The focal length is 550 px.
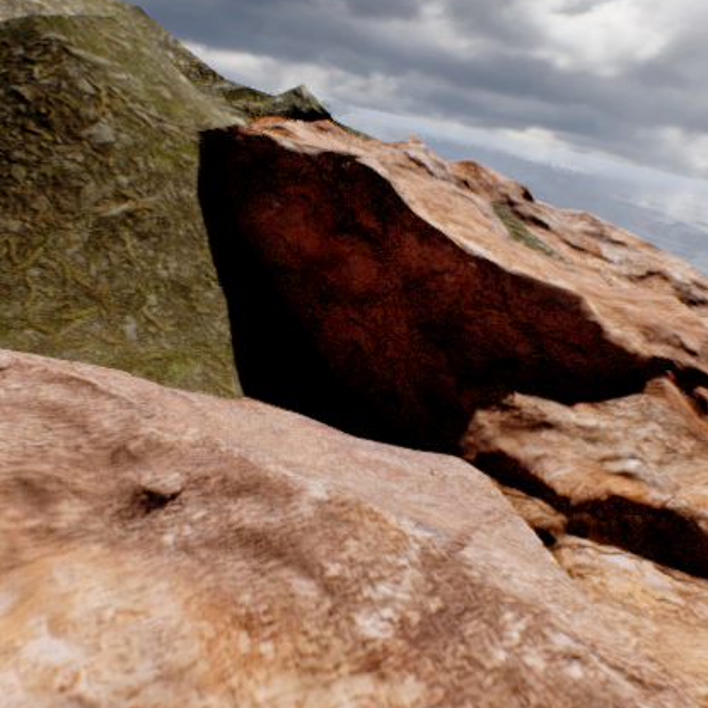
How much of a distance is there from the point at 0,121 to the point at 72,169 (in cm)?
396

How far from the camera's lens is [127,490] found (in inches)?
547

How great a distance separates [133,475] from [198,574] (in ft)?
11.6

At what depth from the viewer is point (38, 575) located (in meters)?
11.7

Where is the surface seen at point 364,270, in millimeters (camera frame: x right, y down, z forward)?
(422, -3982, 25496)

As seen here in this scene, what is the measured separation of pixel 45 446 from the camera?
14077 millimetres

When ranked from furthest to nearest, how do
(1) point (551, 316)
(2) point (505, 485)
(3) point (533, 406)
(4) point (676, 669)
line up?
(1) point (551, 316)
(3) point (533, 406)
(2) point (505, 485)
(4) point (676, 669)

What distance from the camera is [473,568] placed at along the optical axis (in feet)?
43.6

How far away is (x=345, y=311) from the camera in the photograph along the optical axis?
84.8 feet

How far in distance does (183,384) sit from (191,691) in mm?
12326

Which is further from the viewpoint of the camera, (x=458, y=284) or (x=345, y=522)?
(x=458, y=284)

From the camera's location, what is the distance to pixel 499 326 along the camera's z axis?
25.6m

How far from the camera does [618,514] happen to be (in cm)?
2057

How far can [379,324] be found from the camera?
81.3 feet

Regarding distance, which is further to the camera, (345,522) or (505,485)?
(505,485)

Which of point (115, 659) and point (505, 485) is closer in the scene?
point (115, 659)

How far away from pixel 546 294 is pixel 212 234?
16.1m

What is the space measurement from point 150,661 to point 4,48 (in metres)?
29.4

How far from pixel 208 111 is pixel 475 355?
21.3 m

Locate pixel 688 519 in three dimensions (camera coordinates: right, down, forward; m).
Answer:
(11.69, 5.75, 20.10)

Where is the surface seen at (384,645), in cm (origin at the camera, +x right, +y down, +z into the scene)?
(59, 588, 1140)

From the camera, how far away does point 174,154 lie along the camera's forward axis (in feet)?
88.4

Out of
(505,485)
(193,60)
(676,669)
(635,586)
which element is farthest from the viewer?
(193,60)
